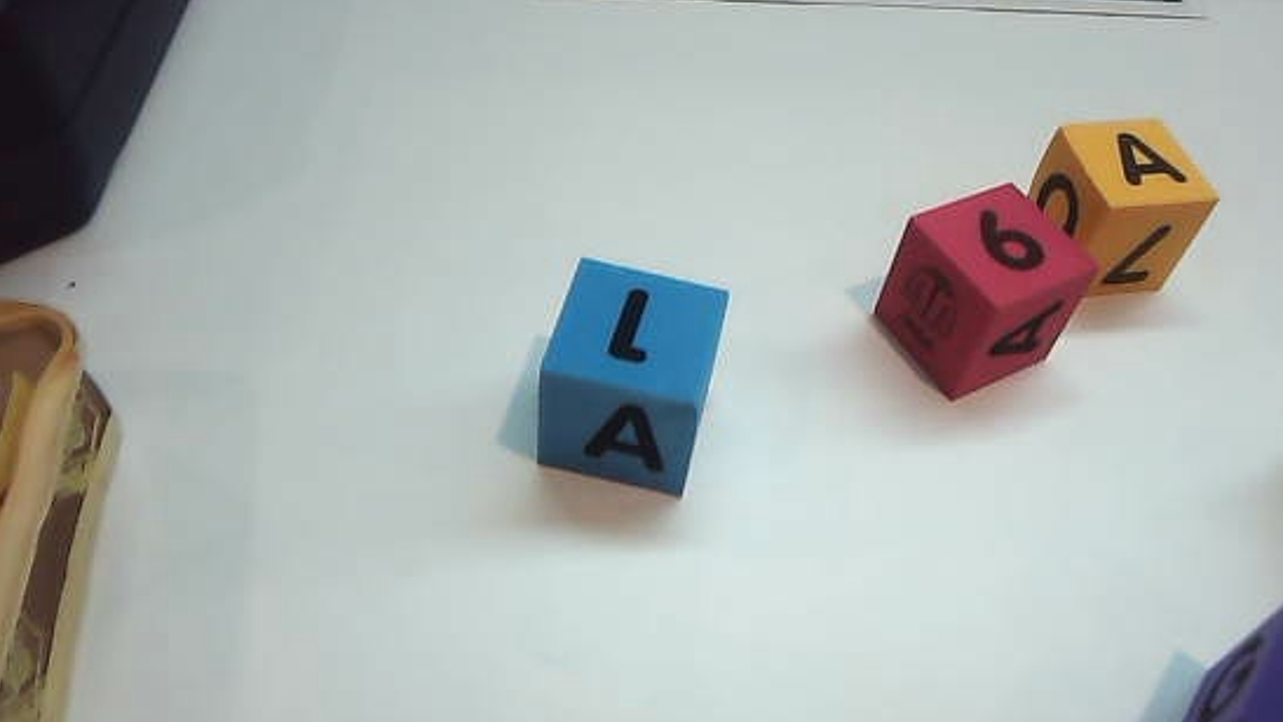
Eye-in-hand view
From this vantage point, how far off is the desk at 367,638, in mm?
313
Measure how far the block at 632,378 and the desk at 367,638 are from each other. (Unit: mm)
109
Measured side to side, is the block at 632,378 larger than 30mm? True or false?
True
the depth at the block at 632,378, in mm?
321
